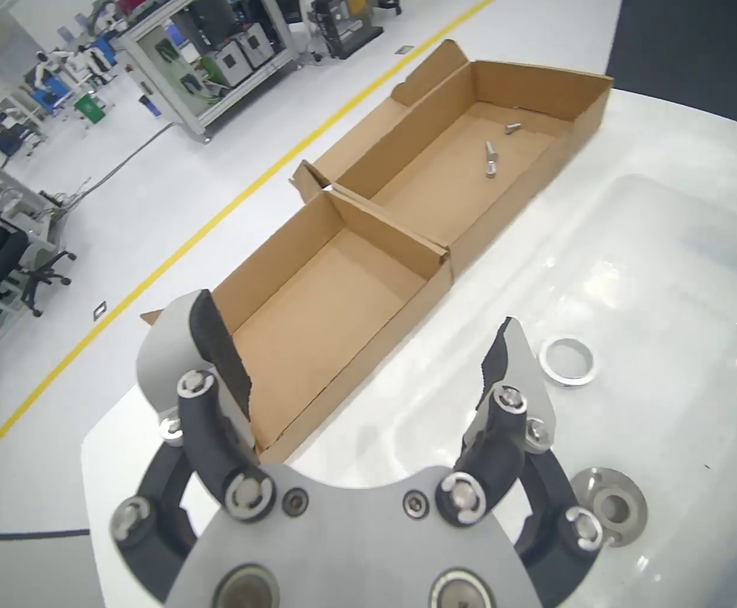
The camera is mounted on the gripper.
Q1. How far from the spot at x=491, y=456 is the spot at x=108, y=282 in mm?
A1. 2779 mm.

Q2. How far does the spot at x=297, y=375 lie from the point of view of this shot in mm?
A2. 351 mm.

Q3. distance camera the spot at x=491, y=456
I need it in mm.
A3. 70 mm.

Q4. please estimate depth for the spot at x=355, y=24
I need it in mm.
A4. 2470 mm.

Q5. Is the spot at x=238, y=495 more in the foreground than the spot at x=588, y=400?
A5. Yes.

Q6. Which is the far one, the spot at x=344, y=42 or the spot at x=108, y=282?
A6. The spot at x=344, y=42.

